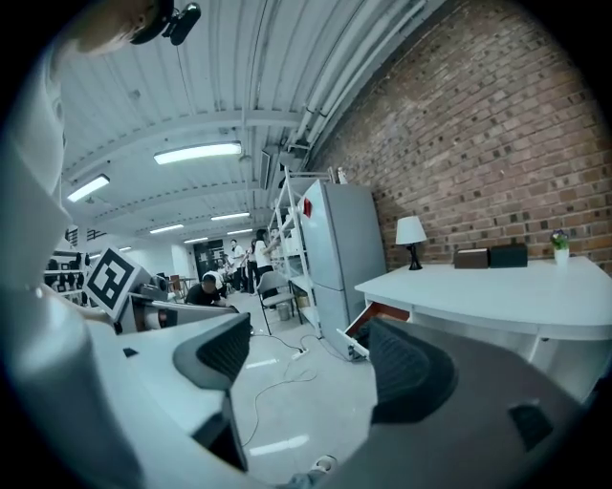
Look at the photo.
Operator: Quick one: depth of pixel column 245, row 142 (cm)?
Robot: 200.8 cm
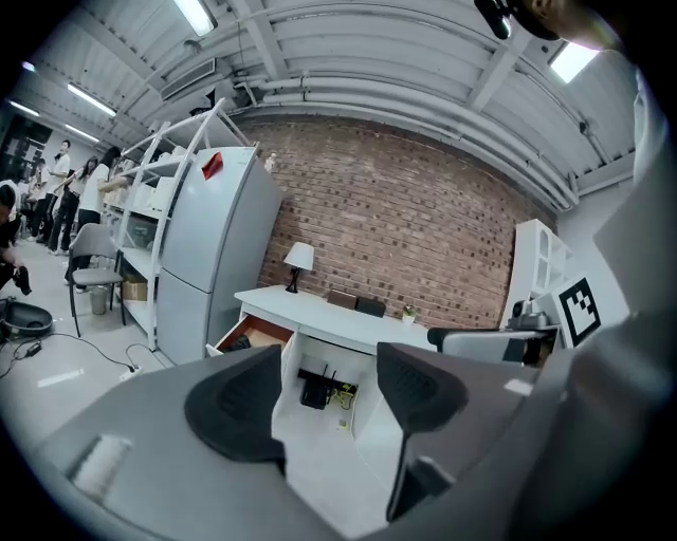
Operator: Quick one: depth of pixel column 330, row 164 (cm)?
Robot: 132.4 cm
